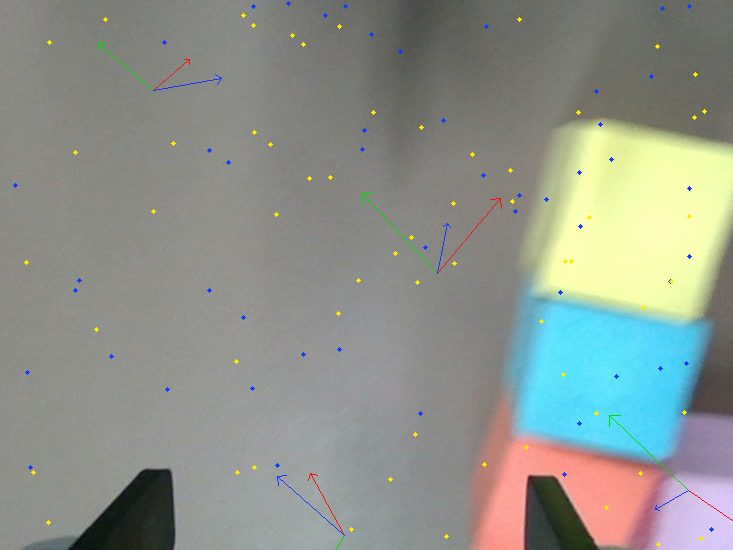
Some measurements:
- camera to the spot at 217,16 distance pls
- About 0.277 m.
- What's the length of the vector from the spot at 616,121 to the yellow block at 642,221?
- About 0.071 m.
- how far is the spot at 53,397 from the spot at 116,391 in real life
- About 0.040 m.
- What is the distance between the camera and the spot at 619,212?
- About 0.209 m.
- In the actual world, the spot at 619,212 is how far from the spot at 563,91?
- About 0.077 m.
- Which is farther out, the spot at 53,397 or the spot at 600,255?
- The spot at 53,397.
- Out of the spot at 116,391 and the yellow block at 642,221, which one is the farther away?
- The spot at 116,391.
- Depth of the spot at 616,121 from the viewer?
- About 0.259 m.
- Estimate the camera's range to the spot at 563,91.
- About 0.259 m.
